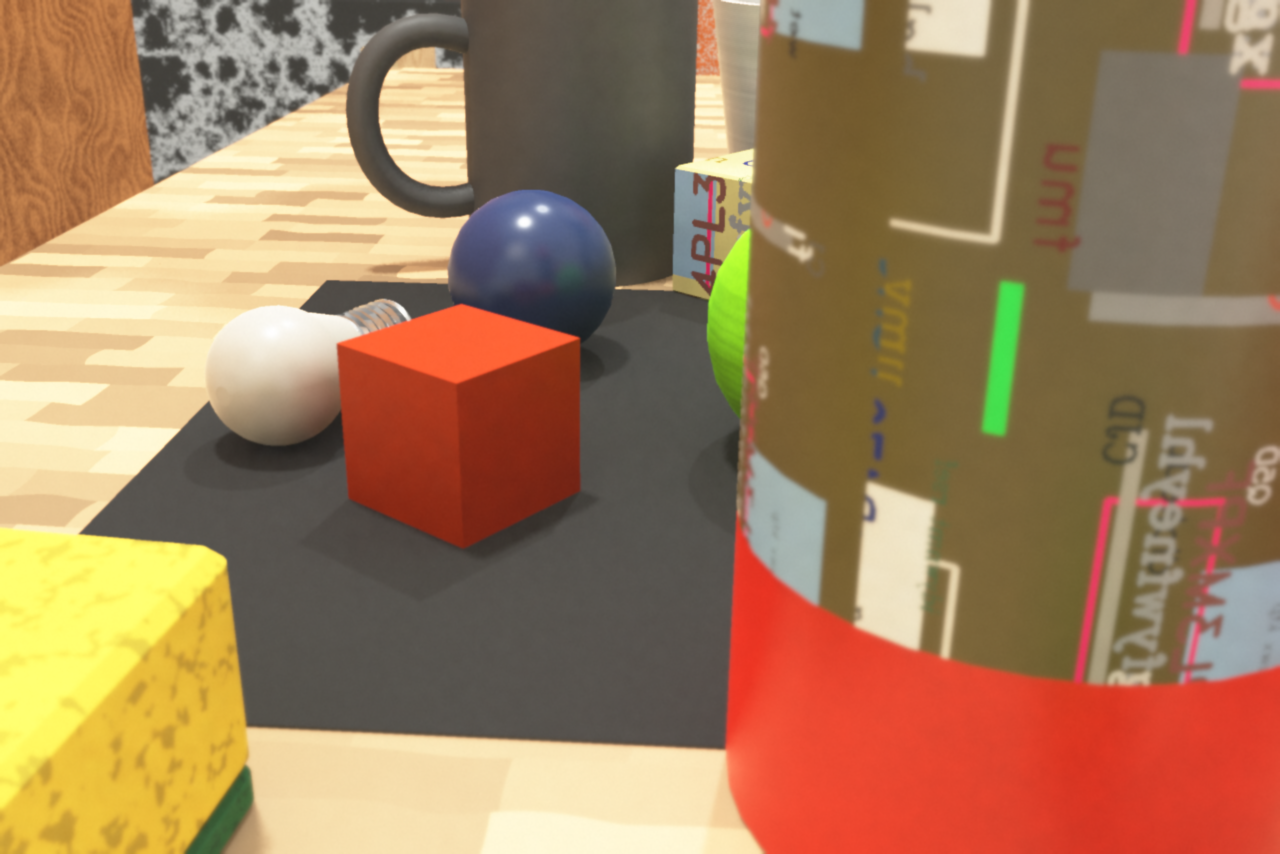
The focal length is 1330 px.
Q: For this image, determine the depth of the ball at (x=535, y=263). In mm, please. Tell me briefly.
A: About 317 mm from the camera.
Q: Find the depth of the mug at (x=553, y=113). In mm, please. Tell me briefly.
A: Maybe 385 mm.
Q: Tell me how much more distant the point at (x=351, y=183) is than the bulb at (x=285, y=368). In mm, please. Tell me briefly.
A: by 261 mm
Q: how far is the bulb at (x=285, y=368) from the mug at (x=553, y=113) in real life
In mm, please. Tell me briefly.
A: Estimated: 145 mm.
Q: Along the viewing direction, how far away is the cube at (x=461, y=421), in mm? Tell me briefly.
A: Depth: 238 mm.
